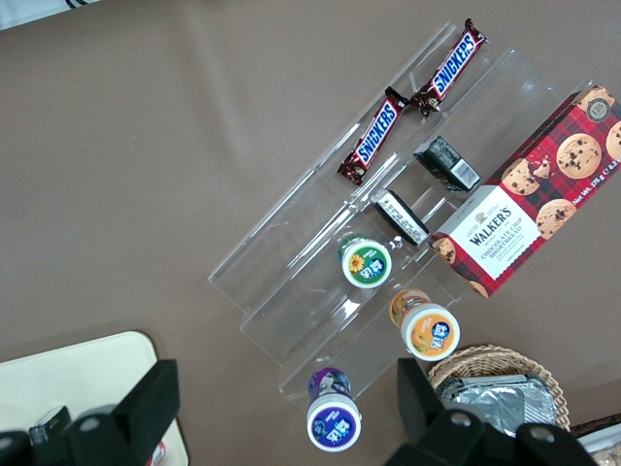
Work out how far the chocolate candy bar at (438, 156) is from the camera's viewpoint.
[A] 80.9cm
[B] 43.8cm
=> B
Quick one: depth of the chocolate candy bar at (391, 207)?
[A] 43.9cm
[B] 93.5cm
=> A
